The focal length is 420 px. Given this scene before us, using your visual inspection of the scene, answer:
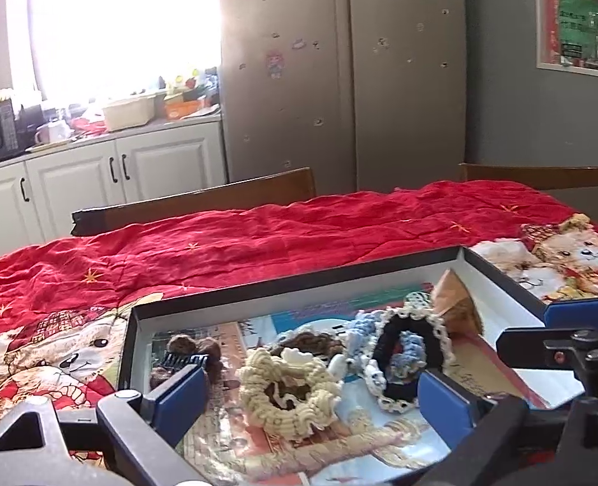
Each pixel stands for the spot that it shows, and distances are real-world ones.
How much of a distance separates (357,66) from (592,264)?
1146 mm

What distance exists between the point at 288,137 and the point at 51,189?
3.550 feet

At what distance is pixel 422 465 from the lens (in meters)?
0.21

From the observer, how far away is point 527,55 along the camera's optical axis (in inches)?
45.79

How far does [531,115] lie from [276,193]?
3.301 ft

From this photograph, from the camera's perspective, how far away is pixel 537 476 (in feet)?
0.17

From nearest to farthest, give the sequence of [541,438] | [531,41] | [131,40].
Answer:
[541,438] → [531,41] → [131,40]

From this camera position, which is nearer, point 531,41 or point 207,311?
point 207,311

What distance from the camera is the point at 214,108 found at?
174.4 cm

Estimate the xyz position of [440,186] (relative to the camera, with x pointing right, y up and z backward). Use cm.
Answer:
(23.7, 9.7, -67.3)

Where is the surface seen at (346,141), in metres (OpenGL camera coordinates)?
(0.166, 0.361, -1.444)

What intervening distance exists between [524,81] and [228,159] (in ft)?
3.53

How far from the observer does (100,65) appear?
188.0cm

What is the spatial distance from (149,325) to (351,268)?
0.609 feet

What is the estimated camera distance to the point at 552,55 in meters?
1.05

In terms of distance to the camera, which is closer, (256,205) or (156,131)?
(256,205)

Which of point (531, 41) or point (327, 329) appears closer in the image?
point (327, 329)

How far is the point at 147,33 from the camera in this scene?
6.112 ft

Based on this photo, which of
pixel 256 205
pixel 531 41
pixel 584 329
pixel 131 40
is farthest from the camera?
pixel 131 40

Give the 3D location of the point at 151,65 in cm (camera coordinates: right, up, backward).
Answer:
(-76.5, 92.1, -192.4)

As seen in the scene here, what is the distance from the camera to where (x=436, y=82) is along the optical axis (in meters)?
1.42

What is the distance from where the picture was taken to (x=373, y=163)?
1.49 metres

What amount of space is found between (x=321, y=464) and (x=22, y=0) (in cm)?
249.7
